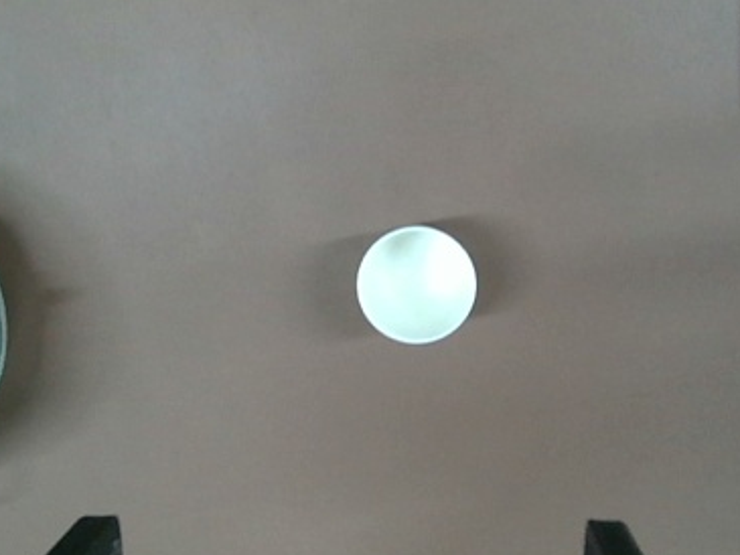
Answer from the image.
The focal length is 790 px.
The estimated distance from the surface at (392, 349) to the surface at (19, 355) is 29.3 centimetres.
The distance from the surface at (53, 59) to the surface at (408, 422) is 37.9 centimetres.
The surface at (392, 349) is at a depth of 60.5 centimetres.
